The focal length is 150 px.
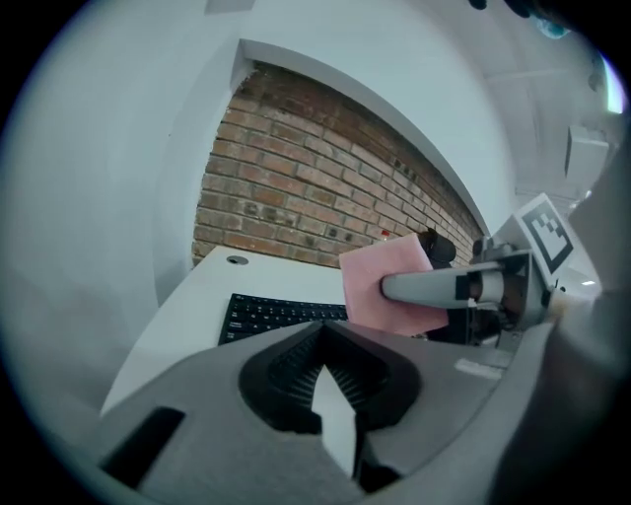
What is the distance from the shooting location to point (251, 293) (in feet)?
1.001

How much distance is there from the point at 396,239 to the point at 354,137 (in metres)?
0.576

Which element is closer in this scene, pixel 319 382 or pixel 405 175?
pixel 319 382

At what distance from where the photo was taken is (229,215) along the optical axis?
1.503 ft

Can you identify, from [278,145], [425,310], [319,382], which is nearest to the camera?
[425,310]

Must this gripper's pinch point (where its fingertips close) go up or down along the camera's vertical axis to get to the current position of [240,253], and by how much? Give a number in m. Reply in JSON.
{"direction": "up", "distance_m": 0.046}

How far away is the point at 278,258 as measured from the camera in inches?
21.64

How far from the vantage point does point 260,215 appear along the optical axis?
1.622 ft

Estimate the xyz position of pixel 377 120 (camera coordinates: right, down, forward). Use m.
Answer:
(0.250, -0.578, 0.507)

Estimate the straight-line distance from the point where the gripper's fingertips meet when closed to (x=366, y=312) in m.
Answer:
0.049

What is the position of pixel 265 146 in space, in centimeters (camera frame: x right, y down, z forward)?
(-18.4, -35.7, 42.7)

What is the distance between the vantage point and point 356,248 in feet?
2.183

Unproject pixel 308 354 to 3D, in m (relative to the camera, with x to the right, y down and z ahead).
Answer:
(-0.007, 0.064, 0.082)

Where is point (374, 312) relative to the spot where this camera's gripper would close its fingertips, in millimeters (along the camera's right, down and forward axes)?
(46, 7, 28)

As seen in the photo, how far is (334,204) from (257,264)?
36.2 centimetres

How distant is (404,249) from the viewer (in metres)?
0.146

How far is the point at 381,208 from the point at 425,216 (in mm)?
365

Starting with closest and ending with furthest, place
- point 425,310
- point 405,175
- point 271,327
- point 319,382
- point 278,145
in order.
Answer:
point 425,310, point 319,382, point 271,327, point 278,145, point 405,175

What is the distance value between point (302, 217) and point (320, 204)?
0.287 ft

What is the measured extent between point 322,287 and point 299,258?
0.192 metres

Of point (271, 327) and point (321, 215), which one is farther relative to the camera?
point (321, 215)

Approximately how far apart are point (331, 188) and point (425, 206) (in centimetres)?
60.4

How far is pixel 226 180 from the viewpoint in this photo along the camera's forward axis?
0.421 m

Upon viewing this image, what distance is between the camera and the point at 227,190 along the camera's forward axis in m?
0.432

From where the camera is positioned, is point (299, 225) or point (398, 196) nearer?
point (299, 225)

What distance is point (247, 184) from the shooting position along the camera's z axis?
0.449 meters

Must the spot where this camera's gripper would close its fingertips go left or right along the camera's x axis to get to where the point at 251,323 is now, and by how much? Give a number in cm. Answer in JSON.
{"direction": "left", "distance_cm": 10.9}
